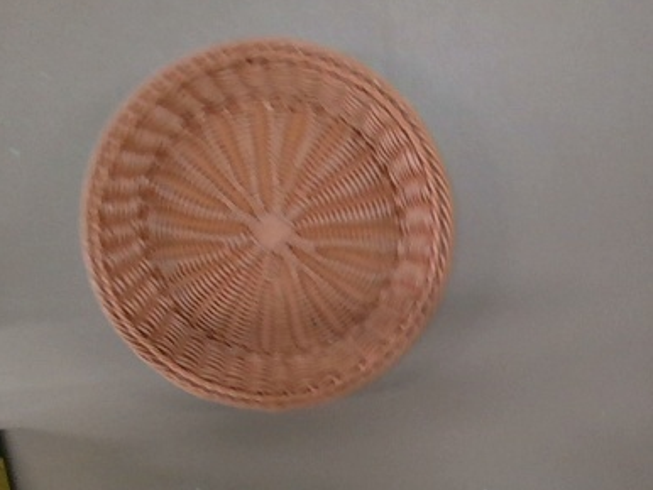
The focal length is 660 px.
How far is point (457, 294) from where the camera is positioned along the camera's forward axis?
583mm

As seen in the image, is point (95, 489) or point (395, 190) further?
point (95, 489)

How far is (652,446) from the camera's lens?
595 mm

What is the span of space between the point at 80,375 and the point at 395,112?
36.5 cm

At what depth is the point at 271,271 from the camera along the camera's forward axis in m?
0.57

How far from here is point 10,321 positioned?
59.4cm

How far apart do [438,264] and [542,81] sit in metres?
0.18

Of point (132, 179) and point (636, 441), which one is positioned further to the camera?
point (636, 441)

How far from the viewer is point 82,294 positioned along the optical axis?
0.59m

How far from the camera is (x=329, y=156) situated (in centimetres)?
55.9

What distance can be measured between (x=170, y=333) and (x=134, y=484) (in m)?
0.17

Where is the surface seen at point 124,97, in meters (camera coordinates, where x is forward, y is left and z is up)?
(0.570, 0.169, 0.123)

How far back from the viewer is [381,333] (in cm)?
54.6

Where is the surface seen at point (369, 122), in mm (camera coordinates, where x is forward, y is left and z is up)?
(538, -35, 97)

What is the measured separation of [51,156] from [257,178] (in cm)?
17.8

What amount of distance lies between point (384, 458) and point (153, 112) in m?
0.37

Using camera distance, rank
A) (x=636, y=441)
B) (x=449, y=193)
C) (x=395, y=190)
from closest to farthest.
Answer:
(x=449, y=193)
(x=395, y=190)
(x=636, y=441)

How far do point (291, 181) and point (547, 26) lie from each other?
0.814ft

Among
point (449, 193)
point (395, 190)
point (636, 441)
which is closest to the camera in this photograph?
point (449, 193)

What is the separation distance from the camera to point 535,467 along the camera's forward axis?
600mm

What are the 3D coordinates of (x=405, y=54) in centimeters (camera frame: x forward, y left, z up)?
(56.1, -6.6, 15.7)

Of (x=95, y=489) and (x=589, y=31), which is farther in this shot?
(x=95, y=489)

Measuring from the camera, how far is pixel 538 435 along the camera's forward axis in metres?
0.60
